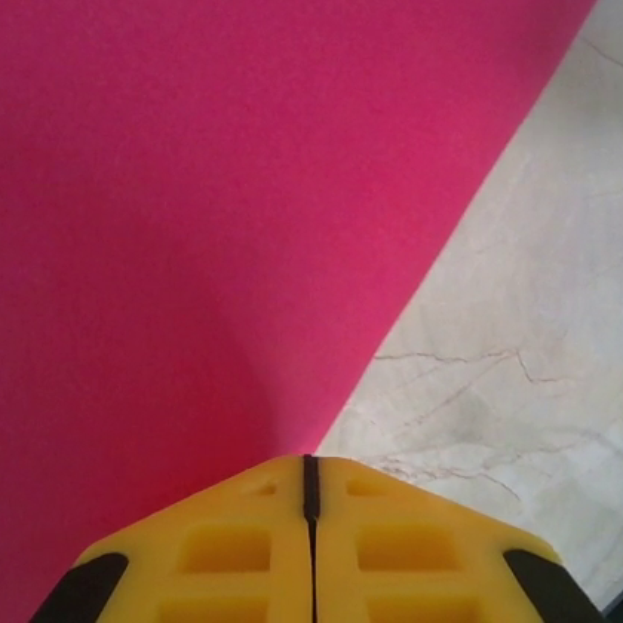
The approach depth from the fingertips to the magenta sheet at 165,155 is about 2 centimeters.
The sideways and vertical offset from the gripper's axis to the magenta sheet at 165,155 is 2 centimeters to the left and 5 centimeters up.
